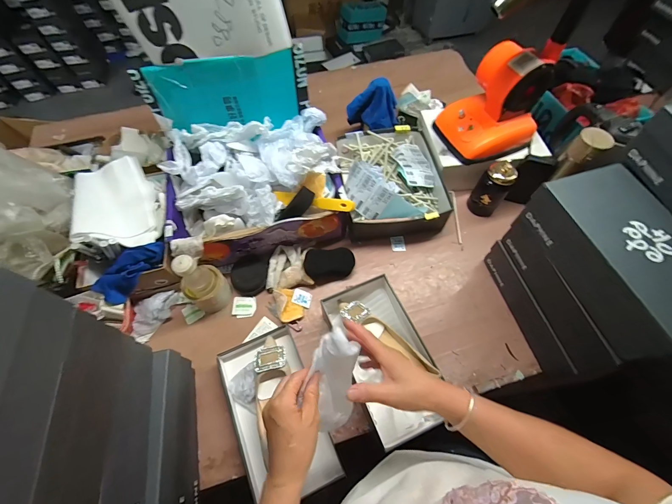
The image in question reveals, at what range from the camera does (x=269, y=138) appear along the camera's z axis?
0.722 m

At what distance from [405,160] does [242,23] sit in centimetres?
47.2

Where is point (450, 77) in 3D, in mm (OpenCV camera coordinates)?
(423, -646, 1112)

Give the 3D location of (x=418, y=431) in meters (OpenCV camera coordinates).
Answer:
(0.144, 0.314, 0.527)

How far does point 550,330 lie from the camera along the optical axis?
23.43 inches

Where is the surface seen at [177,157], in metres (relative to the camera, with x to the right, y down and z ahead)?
(-0.368, -0.220, 0.699)

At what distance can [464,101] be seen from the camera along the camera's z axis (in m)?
0.754

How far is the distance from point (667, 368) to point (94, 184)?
136.8 centimetres

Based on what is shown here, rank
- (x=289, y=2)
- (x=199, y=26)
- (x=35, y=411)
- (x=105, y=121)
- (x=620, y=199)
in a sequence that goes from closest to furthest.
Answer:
1. (x=35, y=411)
2. (x=620, y=199)
3. (x=199, y=26)
4. (x=105, y=121)
5. (x=289, y=2)

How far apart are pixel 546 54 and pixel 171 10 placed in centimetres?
76.5

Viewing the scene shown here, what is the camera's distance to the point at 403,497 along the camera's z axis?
1.089 feet

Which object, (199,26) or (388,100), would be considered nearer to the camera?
(199,26)

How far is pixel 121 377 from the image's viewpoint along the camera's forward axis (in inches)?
15.48

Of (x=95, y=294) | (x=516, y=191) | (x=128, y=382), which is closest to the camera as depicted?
(x=128, y=382)

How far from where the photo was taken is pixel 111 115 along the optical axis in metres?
1.075

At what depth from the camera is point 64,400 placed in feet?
1.010

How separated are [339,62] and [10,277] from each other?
2.494 metres

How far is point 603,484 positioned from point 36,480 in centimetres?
54.3

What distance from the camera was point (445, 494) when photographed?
312 mm

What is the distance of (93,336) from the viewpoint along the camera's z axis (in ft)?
1.179

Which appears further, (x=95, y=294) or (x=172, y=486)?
(x=95, y=294)

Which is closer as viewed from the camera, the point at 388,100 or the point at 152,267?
the point at 152,267

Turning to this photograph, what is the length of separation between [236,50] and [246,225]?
361 millimetres
